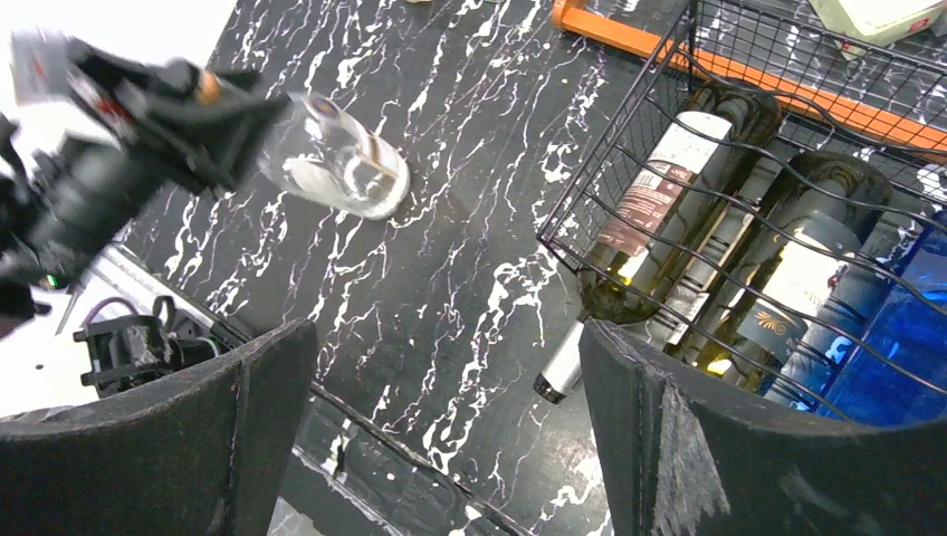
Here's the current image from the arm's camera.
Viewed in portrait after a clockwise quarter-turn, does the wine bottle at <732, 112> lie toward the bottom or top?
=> bottom
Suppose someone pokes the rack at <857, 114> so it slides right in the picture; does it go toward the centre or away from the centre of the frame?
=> away from the centre
